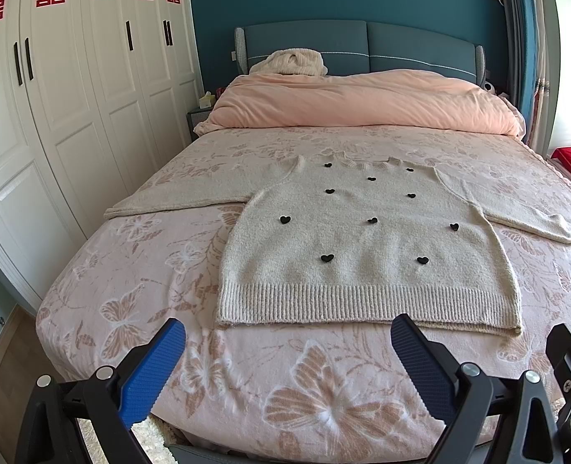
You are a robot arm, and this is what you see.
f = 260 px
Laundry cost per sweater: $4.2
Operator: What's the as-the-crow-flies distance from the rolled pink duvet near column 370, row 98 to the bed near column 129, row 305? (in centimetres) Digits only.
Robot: 109.1
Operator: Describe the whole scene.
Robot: A cream knitted sweater is spread out on a large bed with a pale patterned cover. A peach duvet is bunched up near the teal headboard, and white wardrobes line the left side of the room. Black gripper arms with blue pads reach in from the bottom of the view.
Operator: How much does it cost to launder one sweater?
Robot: It costs $4.2 to launder one sweater.
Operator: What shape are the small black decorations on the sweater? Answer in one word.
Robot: Heart
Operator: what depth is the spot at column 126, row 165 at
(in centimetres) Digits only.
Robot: 122.6
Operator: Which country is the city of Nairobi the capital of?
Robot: Kenya
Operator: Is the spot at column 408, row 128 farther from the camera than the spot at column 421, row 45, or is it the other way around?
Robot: spot at column 421, row 45
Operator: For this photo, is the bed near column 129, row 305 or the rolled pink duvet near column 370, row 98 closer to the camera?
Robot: bed
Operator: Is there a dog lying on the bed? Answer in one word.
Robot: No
